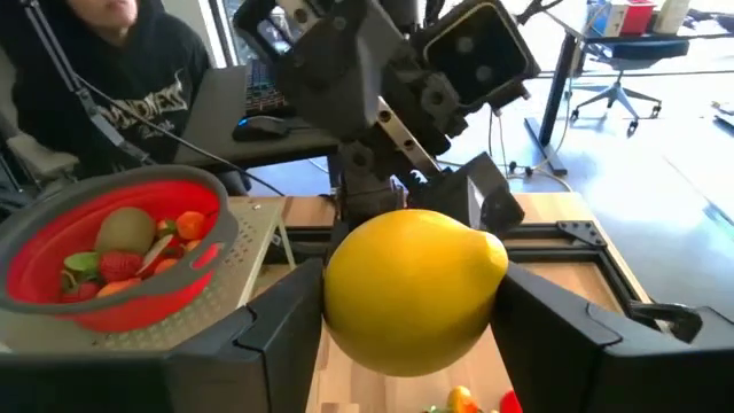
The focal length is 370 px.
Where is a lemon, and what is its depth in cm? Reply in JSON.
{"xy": [416, 269], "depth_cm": 7.9}
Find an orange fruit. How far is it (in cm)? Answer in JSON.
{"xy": [189, 223], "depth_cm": 39.2}
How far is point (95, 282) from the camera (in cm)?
33.6
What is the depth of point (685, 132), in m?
2.638
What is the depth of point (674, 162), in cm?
235.7
